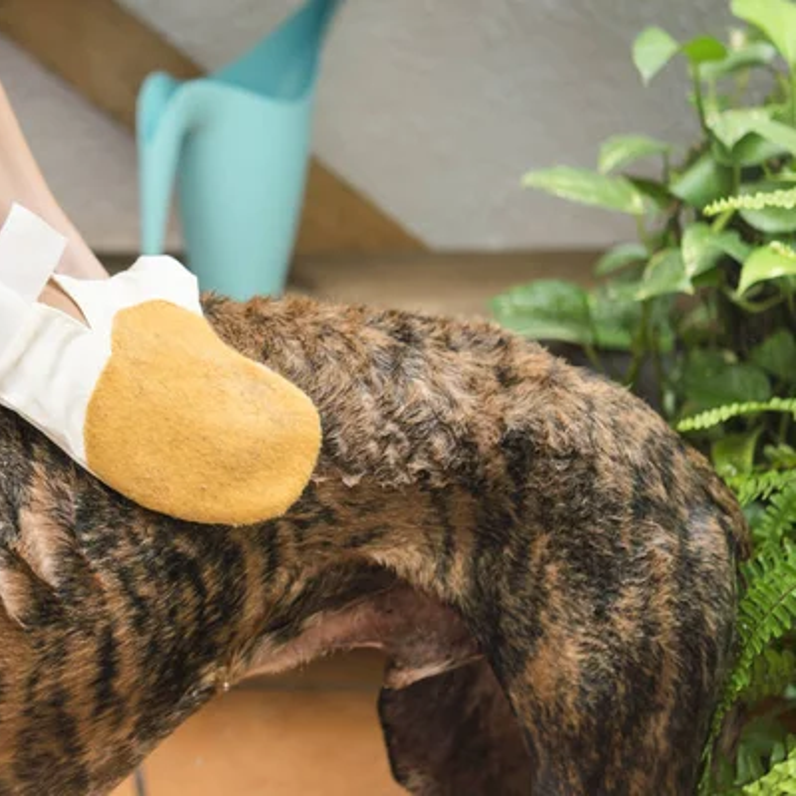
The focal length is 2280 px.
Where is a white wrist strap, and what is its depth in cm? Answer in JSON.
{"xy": [0, 293], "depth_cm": 132.0}
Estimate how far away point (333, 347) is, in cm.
140.9
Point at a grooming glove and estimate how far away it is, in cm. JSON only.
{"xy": [134, 381], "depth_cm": 131.6}
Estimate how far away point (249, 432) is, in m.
1.320
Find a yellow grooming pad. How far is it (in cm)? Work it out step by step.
Position in the image: (198, 422)
Edge pixels: (108, 361), (299, 494)
Apparent size = √((299 - 108)² + (494 - 361)²) = 233 px
Real size ≈ 13.5 cm
Depth = focal length · real size / apparent size = 2280 · 13.5 / 233 = 132.1 cm
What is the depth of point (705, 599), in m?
1.377
